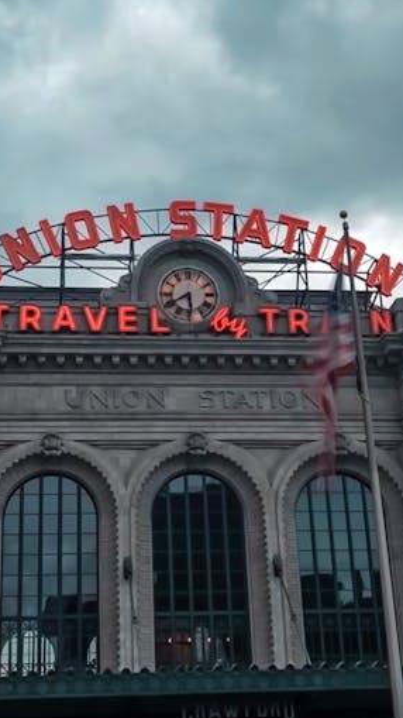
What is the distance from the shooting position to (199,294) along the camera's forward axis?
4709 cm

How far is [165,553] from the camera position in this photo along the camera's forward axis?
43343mm

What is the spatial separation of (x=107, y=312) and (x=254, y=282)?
6282 millimetres

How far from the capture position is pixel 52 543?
43.0 meters

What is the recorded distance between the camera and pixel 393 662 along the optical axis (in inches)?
884

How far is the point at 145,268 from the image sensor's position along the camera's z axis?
4694cm

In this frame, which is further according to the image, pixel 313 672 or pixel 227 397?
pixel 227 397

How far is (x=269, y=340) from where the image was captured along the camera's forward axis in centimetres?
4520

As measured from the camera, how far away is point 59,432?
143 ft

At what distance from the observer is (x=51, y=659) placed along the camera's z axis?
41515 mm

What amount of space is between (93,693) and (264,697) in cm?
550

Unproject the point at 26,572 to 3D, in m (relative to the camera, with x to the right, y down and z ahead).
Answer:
(-6.24, 7.54, 42.55)

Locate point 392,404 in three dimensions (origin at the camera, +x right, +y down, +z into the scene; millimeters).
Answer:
(7373, 1731, 45966)

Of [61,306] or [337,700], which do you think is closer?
[337,700]

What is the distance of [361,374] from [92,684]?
1542 cm

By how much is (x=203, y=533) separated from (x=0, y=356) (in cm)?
990

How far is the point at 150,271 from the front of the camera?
47.0 metres

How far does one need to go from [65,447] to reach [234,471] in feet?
20.8

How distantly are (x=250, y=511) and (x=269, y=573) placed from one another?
8.05 ft

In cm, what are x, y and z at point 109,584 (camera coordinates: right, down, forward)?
(-325, 791, 4219)

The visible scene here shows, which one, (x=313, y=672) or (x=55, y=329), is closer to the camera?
(x=313, y=672)
